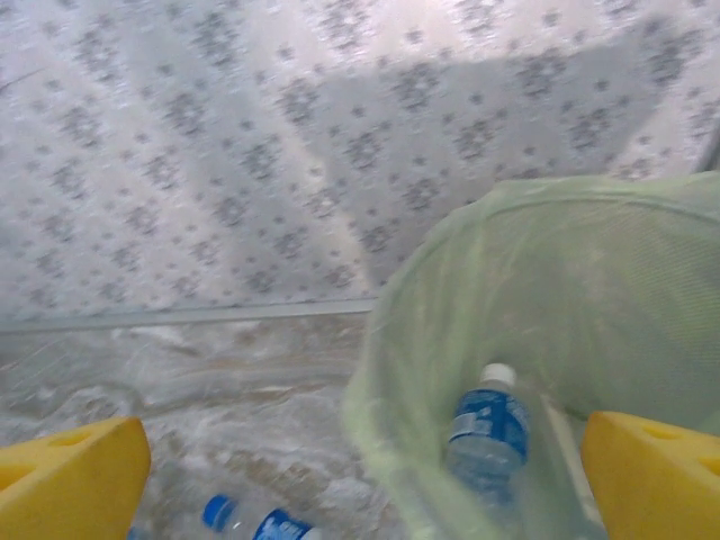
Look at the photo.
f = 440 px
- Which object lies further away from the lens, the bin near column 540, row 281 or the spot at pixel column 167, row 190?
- The spot at pixel column 167, row 190 is more distant.
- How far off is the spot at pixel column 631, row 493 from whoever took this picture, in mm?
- Roughly 78 millimeters from the viewpoint.
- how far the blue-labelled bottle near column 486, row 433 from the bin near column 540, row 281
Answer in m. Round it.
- 0.13 meters or so.
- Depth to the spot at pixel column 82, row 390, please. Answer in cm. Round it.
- The depth is 59 centimeters.
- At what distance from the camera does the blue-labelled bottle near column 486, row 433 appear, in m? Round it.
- Somewhere near 0.35 meters.
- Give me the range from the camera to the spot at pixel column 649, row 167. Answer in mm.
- 473 millimeters.
